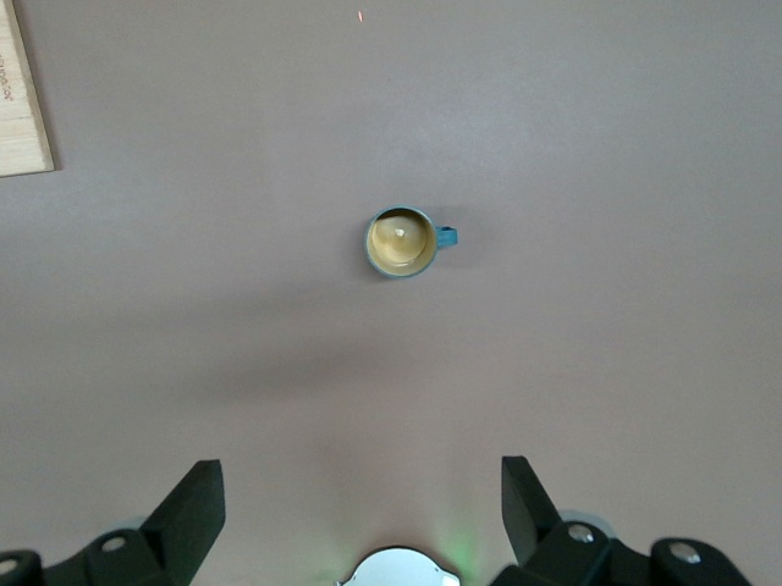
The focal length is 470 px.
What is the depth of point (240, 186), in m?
0.610
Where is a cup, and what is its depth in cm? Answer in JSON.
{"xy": [403, 241], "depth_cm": 60.7}
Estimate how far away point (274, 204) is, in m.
0.615
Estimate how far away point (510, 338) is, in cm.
64.9
